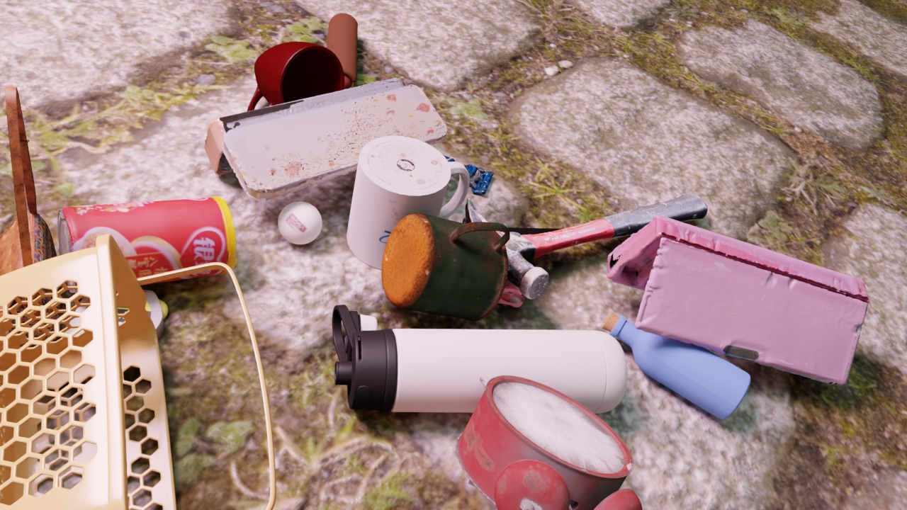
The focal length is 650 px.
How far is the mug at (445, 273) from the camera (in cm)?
55.3
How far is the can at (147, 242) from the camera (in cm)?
52.1
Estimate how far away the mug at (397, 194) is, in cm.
62.0
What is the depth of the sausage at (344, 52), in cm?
83.1
